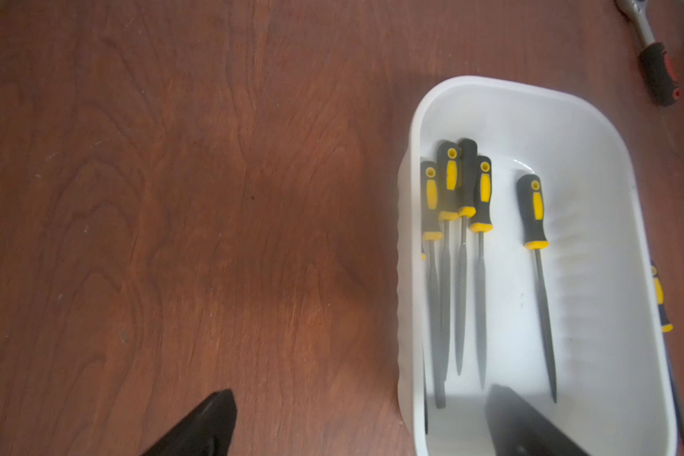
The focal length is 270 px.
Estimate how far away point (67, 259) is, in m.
0.181
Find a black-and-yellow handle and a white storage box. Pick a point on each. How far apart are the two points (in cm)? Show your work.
Black-and-yellow handle: pixel (527, 186), depth ≈ 24.3 cm
White storage box: pixel (540, 132), depth ≈ 23.9 cm
Difference in the image plane ≈ 4.5 cm
Depth difference = 24.3 - 23.9 = 0.4 cm
Straight-line distance = √(difference in the image plane² + depth difference²) = √(4.5² + 0.4²) = 4.5 cm
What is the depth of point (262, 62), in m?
0.232
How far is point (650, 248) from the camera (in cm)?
26.7
